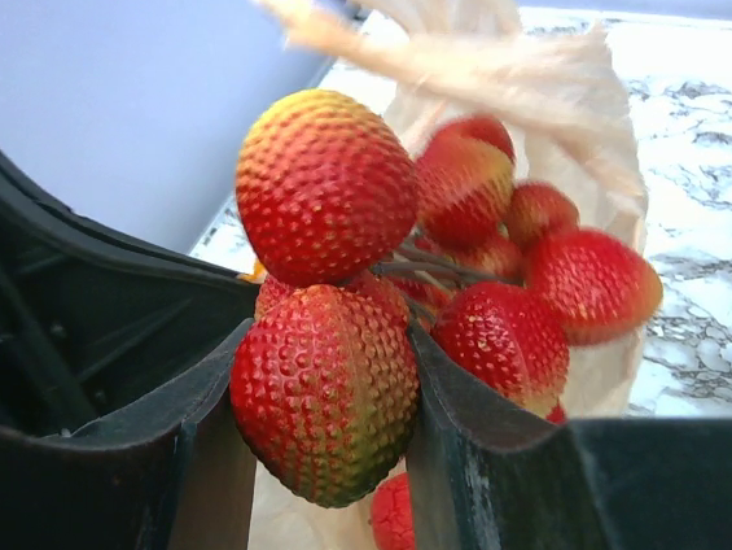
Prompt: How far is the surface at 447,494 from me, looking through this camera? (Unit: centimetres) Tell me briefly.
Response: The surface at 447,494 is at a depth of 7.9 cm.

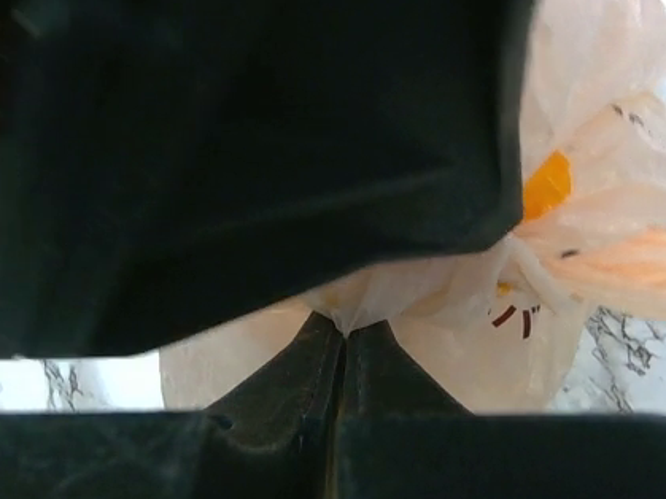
Prompt: How far is the surface at 631,132 from me, looking through this camera? (Unit: centimetres) Tell me briefly.
Response: The surface at 631,132 is at a depth of 15.6 cm.

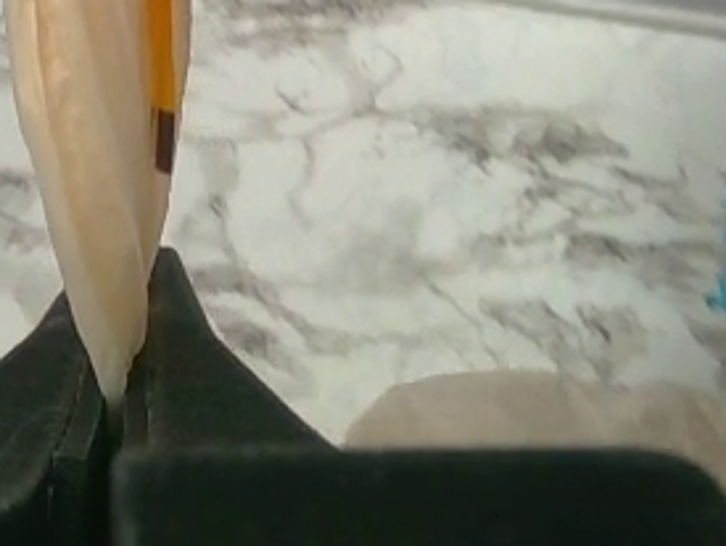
Prompt: How far is the surface at 605,283 from me, looking through this camera? (Unit: centimetres) Tell me briefly.
Response: The surface at 605,283 is at a depth of 48.8 cm.

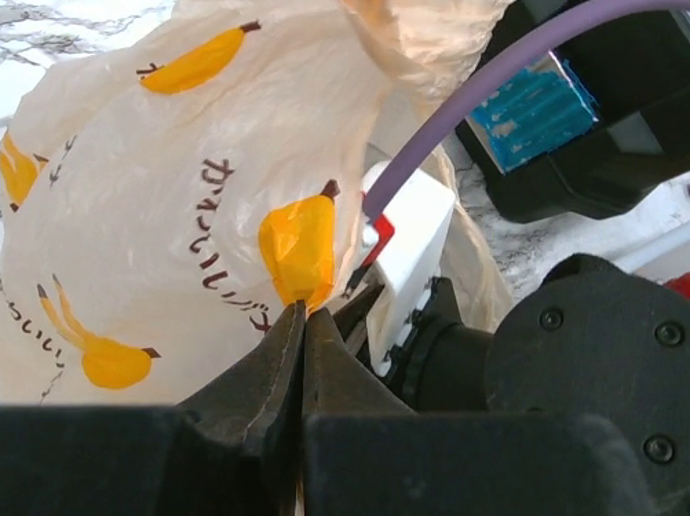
Prompt: How far is the surface at 620,357 from me, looking through this camera? (Unit: centimetres) Tell me briefly.
Response: The surface at 620,357 is at a depth of 13.3 cm.

